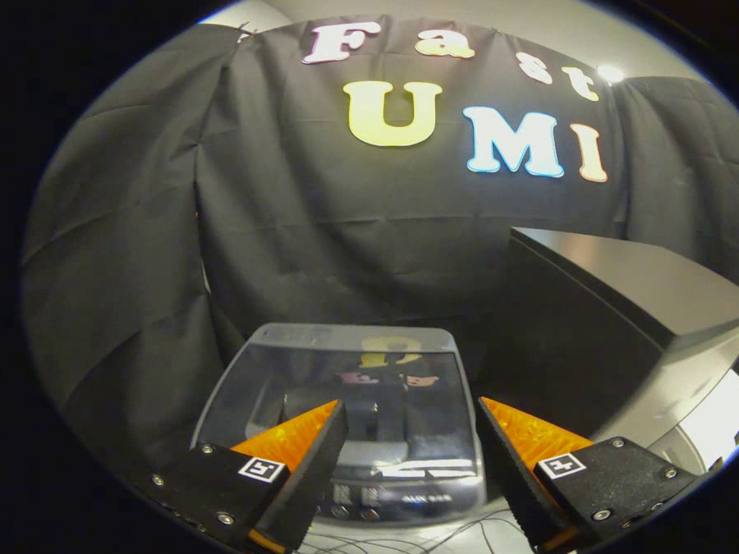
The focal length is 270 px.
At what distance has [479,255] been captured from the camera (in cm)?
84.1

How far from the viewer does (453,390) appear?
13.42 inches

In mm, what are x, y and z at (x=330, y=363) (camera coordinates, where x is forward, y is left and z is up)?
(417, 68, -161)

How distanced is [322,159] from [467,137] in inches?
18.71

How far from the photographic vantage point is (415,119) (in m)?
0.725

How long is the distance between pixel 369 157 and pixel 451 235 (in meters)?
0.386

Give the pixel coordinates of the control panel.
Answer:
(383, 500)

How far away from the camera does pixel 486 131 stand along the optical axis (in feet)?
2.368

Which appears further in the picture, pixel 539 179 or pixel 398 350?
pixel 539 179

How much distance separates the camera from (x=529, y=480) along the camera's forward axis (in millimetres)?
51

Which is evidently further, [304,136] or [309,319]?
[309,319]

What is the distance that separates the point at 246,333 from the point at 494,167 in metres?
1.046

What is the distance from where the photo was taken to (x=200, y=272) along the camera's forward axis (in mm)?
690

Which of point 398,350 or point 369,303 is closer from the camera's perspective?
point 398,350

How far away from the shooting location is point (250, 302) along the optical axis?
2.647ft

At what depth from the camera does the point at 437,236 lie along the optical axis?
83.2cm

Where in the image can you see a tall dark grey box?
[621, 331]

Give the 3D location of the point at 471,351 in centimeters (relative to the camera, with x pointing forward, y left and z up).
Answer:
(94.2, -38.7, -33.0)

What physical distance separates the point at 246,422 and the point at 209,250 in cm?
61.4

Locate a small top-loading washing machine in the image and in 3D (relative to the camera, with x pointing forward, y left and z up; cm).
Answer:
(236,397), at (34.7, 22.1, -20.9)
